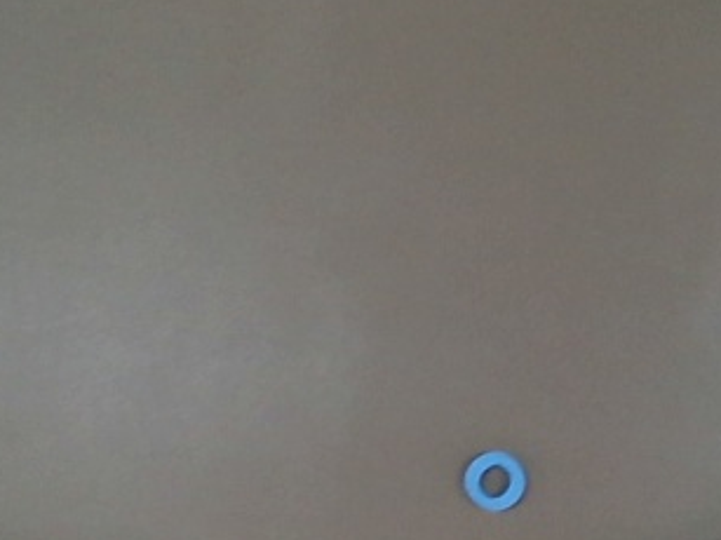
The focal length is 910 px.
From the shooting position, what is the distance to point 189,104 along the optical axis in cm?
56.1

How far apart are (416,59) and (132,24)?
0.563ft

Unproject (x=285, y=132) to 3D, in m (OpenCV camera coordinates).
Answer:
(-0.043, -0.079, 0.552)

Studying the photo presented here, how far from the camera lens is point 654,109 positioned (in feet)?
1.75

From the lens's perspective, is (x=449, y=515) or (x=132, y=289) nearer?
(x=449, y=515)

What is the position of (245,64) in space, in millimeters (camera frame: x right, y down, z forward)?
(-67, -119, 562)

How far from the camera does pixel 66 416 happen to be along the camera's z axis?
532 mm

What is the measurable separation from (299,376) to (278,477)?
5.9 cm

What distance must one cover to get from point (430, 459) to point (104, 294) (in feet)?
0.70

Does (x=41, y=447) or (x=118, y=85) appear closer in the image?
(x=41, y=447)

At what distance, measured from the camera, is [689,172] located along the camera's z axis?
52.6 centimetres

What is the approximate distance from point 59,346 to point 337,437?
0.17 meters

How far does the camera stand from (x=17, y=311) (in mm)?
546

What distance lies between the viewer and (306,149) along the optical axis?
21.61 inches

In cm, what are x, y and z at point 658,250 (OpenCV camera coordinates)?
(17.1, -1.1, 51.9)

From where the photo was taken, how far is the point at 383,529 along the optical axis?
1.648 feet

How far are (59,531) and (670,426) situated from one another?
1.166 feet

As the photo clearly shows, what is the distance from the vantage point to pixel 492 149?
0.54 metres

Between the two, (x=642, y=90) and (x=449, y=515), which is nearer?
(x=449, y=515)

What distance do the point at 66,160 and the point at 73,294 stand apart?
8.0 cm

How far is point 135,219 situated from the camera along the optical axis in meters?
0.55
